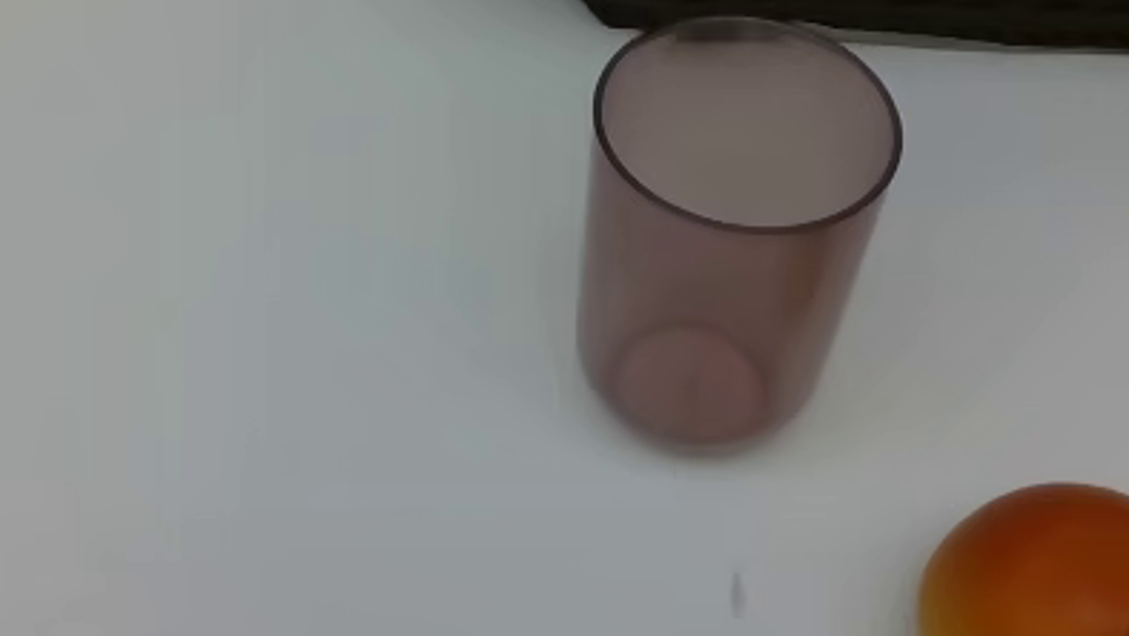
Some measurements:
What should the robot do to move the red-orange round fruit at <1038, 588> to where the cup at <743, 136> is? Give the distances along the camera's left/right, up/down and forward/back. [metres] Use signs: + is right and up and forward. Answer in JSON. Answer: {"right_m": -0.058, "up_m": 0.103, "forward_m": 0.048}
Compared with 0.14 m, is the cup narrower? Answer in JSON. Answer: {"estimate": true}
